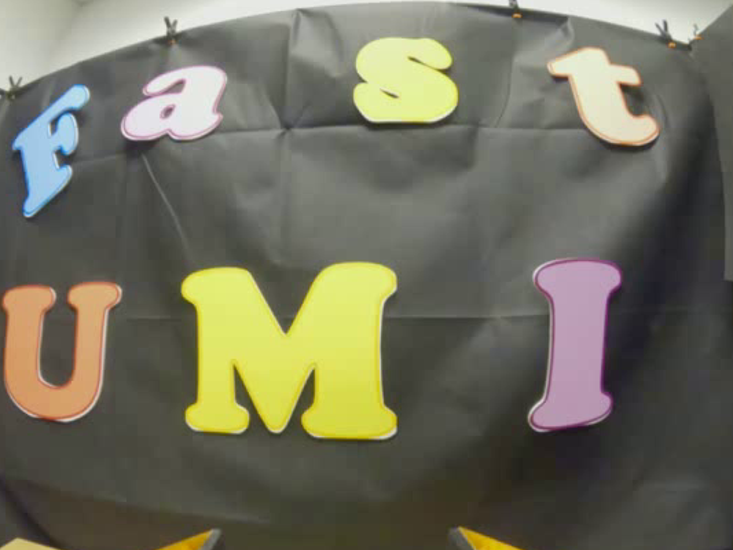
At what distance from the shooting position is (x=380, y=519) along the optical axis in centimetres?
47.2

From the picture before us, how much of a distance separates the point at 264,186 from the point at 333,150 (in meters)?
0.095

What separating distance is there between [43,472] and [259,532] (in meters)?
0.359

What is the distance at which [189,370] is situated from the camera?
0.499 meters

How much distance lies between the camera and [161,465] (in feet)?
1.586

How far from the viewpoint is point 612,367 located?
1.580 feet

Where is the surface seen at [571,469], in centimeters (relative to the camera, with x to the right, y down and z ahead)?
(26.3, 25.4, 47.1)

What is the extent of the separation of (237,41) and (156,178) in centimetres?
25.8

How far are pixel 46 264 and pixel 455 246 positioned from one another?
0.546 metres

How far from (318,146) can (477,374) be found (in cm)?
35.4

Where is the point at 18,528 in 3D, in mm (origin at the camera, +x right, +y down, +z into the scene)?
(-596, 444, 473)

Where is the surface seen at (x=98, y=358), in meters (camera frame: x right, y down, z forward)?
(-0.347, 0.105, 0.505)

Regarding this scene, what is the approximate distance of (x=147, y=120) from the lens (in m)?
0.546

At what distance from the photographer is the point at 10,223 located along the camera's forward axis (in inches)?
21.27

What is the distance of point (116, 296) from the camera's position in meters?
0.515

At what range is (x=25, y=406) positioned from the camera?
1.636 ft

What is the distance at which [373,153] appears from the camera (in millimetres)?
530

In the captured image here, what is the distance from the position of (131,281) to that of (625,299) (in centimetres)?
60.8
